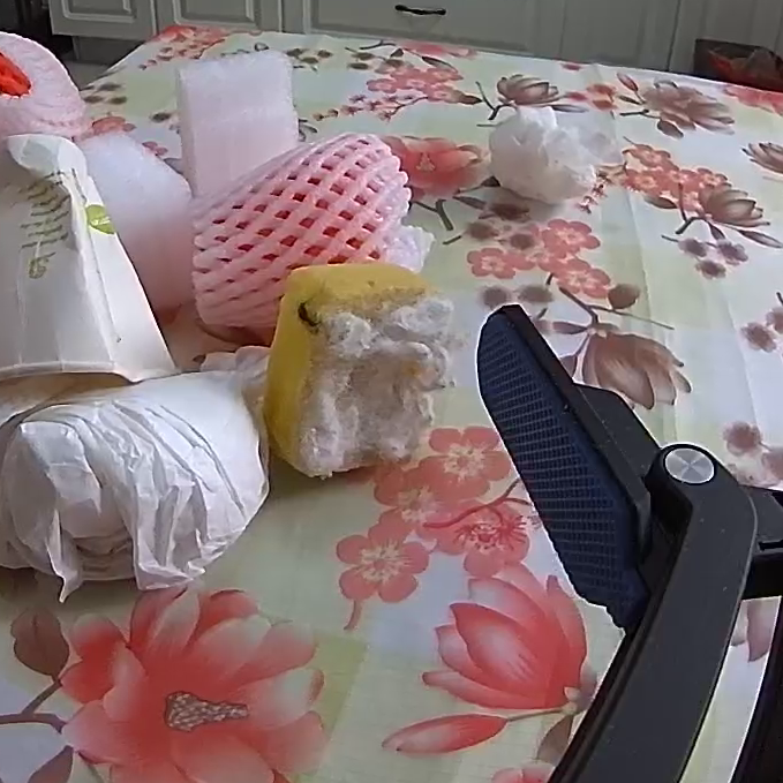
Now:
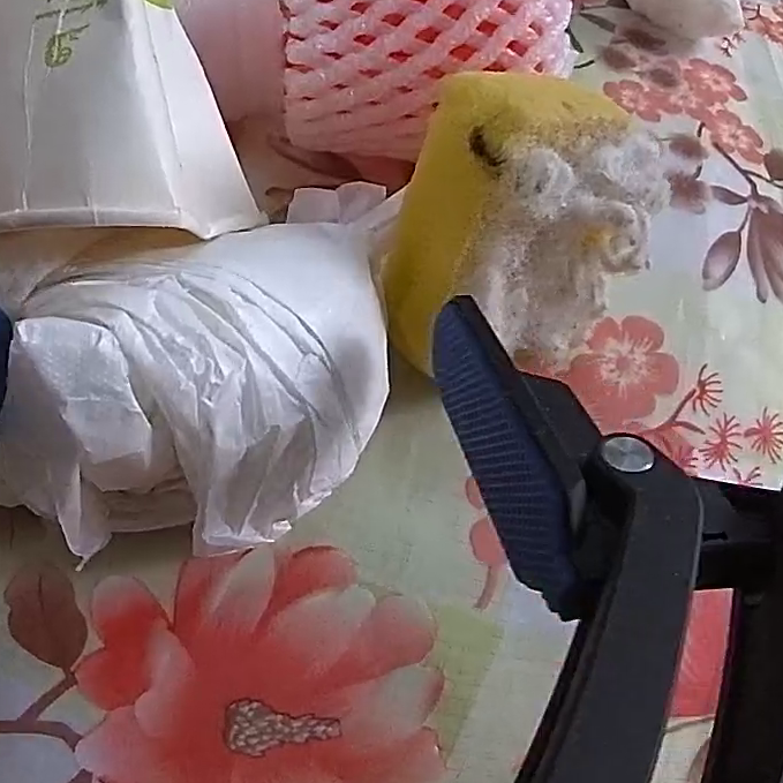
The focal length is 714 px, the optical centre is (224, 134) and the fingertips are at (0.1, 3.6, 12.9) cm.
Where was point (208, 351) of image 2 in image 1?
[130, 440]
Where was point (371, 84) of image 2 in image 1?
[252, 278]
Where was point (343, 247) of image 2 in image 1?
[223, 384]
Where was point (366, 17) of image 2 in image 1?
[246, 232]
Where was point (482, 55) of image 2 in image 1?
[328, 252]
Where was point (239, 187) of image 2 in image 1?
[160, 350]
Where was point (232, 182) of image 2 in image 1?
[155, 348]
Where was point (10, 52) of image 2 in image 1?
[7, 269]
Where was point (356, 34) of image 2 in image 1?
[240, 244]
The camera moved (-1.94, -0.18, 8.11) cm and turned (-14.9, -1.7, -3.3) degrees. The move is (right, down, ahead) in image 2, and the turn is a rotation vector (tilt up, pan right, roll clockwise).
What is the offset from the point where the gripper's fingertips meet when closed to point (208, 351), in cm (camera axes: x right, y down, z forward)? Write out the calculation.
Match in image 1: (130, 440)
Lens distortion: too large to triangulate
Depth ≈ 10.4 cm
Right of the camera = (x - centre x) × depth / focal length = (208 - 224) × 10.4 / 714 = -0.2 cm
Down from the camera = (y - centre y) × depth / focal length = (351 - 134) × 10.4 / 714 = 3.2 cm
Offset = (right, down, depth) - fingertips = (-0.2, 3.2, 10.4) - (0.1, 3.6, 12.9) = (-0.3, -0.4, -2.5) cm
Between the fingers? maybe
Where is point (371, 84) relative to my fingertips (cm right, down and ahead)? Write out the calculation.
Match in image 1: (252, 278)
Lens distortion: small
With the camera's turn undone = (252, 278) rotated by (14.9, 1.7, 3.3) degrees = (270, 92)
Shift in x = 270 - 371 = -101 px
Pixels from centre = 270 - 224 = 46 px
Depth = (focal length × move right - pixels from centre × move ahead) / shift = (714 × (-1.94) - 46 × 8.11) / (-101) = (-1385.16 - 373.06) / (-101) = -1758.22 / (-101) = 17.4 cm
Right of the camera = (x - centre x) × depth / focal length = (371 - 224) × 17.4 / 714 = 3.6 cm
Down from the camera = (y - centre y) × depth / focal length = (84 - 134) × 17.4 / 714 = -1.2 cm
Offset = (right, down, depth) - fingertips = (3.6, -1.2, 17.4) - (0.1, 3.6, 12.9) = (3.5, -4.8, 4.5) cm
Between the fingers? no
